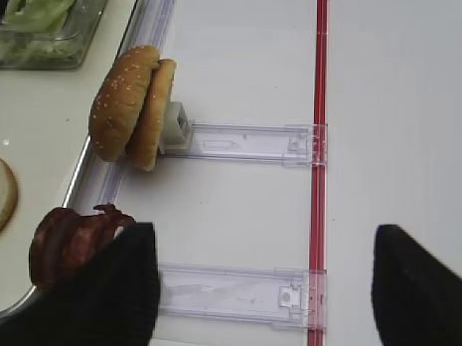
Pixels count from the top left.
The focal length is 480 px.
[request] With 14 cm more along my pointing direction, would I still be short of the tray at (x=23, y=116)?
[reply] yep
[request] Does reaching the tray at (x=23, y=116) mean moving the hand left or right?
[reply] left
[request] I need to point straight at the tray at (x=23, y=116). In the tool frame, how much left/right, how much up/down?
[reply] 19.3 cm left and 6.2 cm down
